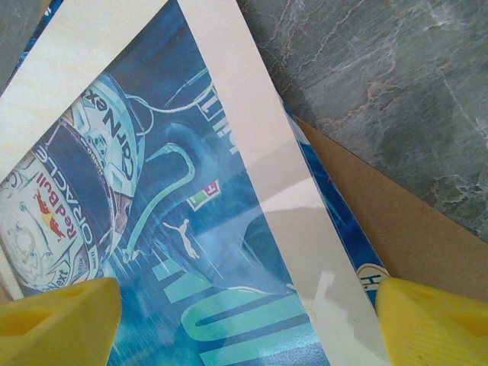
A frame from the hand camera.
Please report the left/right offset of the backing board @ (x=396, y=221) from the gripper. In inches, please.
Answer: right: 2.2 inches
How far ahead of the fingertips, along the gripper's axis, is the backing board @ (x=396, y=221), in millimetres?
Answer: 27 millimetres
